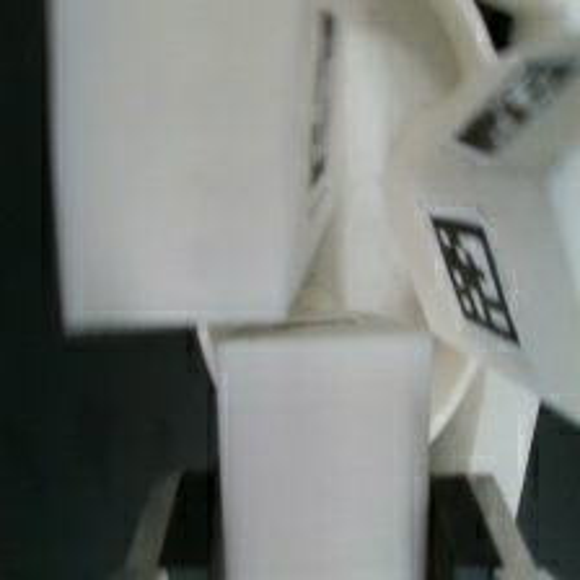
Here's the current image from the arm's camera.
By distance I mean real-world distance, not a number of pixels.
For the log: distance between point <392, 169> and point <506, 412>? Approximately 6.2 cm
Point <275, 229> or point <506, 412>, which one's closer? Point <275, 229>
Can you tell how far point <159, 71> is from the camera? Approximately 5.9 cm
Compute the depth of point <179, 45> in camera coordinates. Approximately 5.9 cm
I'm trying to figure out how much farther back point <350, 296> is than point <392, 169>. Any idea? Approximately 2.2 cm
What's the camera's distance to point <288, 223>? Approximately 6.4 cm
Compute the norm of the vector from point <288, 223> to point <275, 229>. Approximately 0.2 cm
